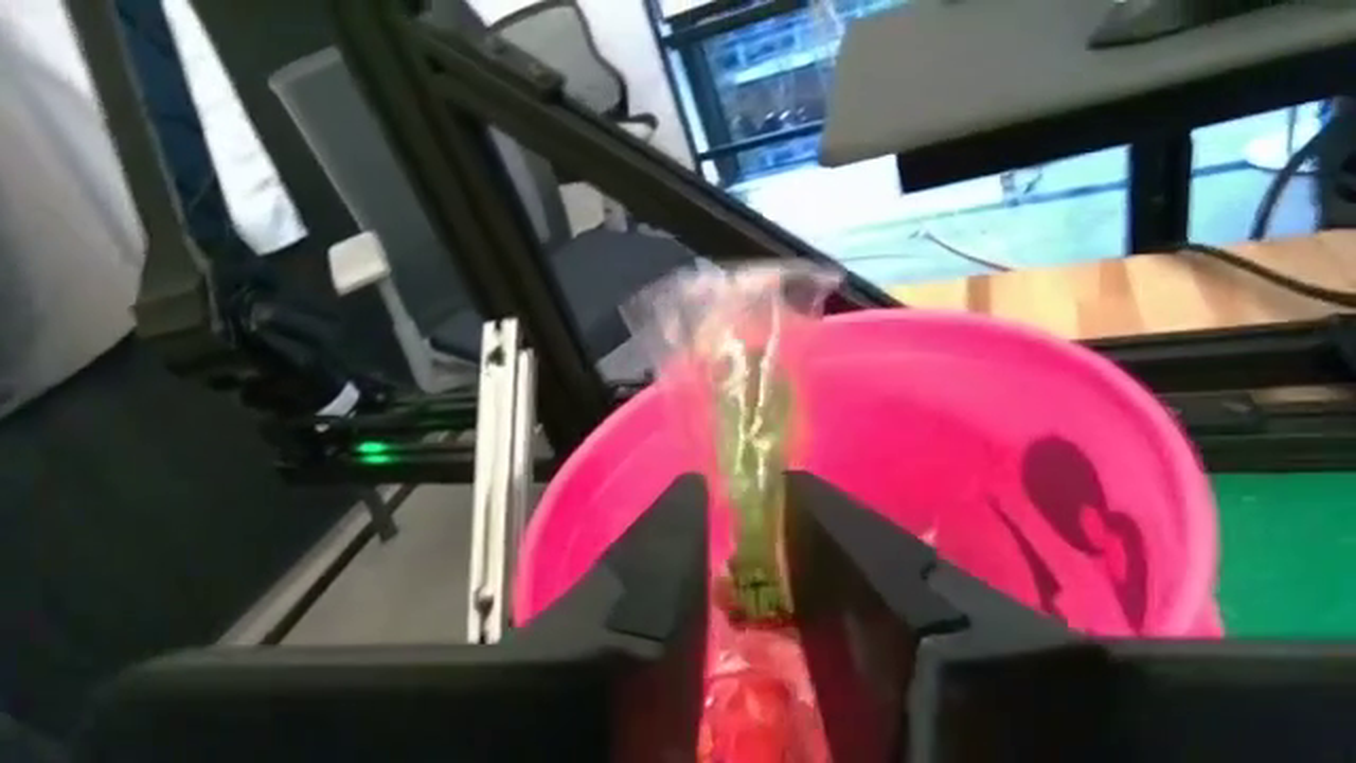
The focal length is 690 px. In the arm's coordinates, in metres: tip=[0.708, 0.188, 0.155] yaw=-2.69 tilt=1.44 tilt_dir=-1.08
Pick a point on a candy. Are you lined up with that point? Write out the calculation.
Candy: at (742, 435)
Going straight down, the gripper lands at: (757, 499)
Gap right in the picture: about -0.001 m
Gap up in the picture: about 0.006 m
Picture right, in the arm's axes = (cos(yaw), sin(yaw)) = (cos(-2.69), sin(-2.69)) = (-0.900, -0.436)
Picture up, in the arm's axes = (-sin(yaw), cos(yaw)) = (0.436, -0.900)
Move = gap right * picture right + gap up * picture up = -0.001 * (-0.900, -0.436) + 0.006 * (0.436, -0.900) = (0.004, -0.005) m
Goal = tip + move = (0.708, 0.188) + (0.004, -0.005) = (0.712, 0.183) m
Length of the move = sqrt(0.004^2 + (-0.005)^2) = 0.006 m
Lined up (within 0.02 m)? 0.006 < 0.02, so yes
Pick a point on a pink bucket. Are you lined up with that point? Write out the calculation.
Pink bucket: at (996, 488)
Going straight down, the gripper lands at: (757, 499)
Gap right in the picture: about 0.059 m
Gap up in the picture: about 0.075 m
Picture right, in the arm's axes = (cos(yaw), sin(yaw)) = (cos(-2.69), sin(-2.69)) = (-0.900, -0.436)
Picture up, in the arm's axes = (-sin(yaw), cos(yaw)) = (0.436, -0.900)
Move = gap right * picture right + gap up * picture up = 0.059 * (-0.900, -0.436) + 0.075 * (0.436, -0.900) = (-0.020, -0.093) m
Goal = tip + move = (0.708, 0.188) + (-0.020, -0.093) = (0.688, 0.095) m
Length of the move = sqrt((-0.020)^2 + (-0.093)^2) = 0.095 m
Lined up (within 0.02 m)? 0.095 >= 0.02, so no
